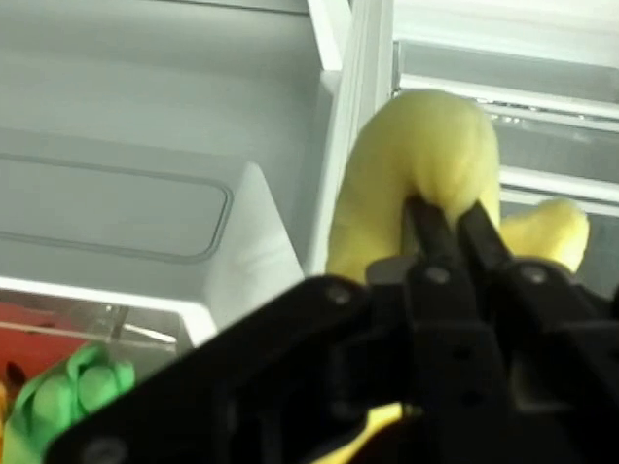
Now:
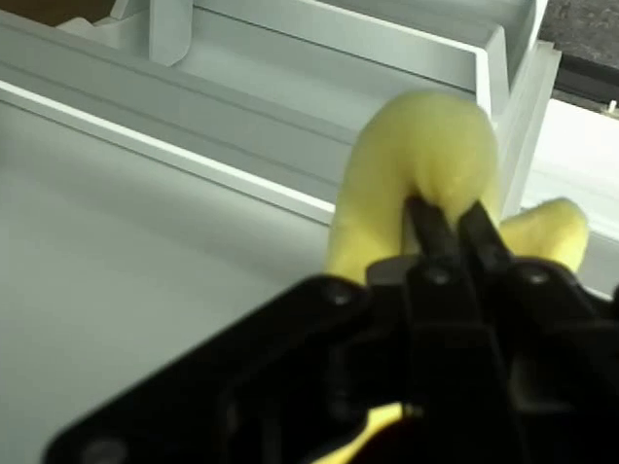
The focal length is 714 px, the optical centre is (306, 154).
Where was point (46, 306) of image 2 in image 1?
[42, 123]
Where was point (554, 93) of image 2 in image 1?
out of view
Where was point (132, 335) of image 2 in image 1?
[121, 127]
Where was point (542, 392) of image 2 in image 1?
on the gripper
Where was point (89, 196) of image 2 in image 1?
[43, 44]
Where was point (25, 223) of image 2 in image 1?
out of view
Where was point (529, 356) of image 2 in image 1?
on the gripper
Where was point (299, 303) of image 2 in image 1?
on the gripper
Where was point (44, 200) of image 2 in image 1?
[3, 57]
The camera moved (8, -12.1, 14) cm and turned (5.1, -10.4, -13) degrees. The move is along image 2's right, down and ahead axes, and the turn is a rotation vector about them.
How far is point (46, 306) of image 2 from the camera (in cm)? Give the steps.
In image 1: (42, 123)
Lens distortion: small
Without the rotation = (42, 123) rotated by (-5.1, 10.4, 13) degrees = (187, 145)
Disparity in y = 145 - 306 = -161 px
Pixels from centre = 145 - 154 = -9 px
Depth = (focal length * move down - pixels from centre * move ahead) / disparity = (714 * (-12.1) - (-9) * 14) / (-161) = (-8639.4 - (-126)) / (-161) = -8513.4 / (-161) = 52.9 cm
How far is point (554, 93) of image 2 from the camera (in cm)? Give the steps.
In image 1: out of view, so can't triangulate
Depth: about 115.3 cm
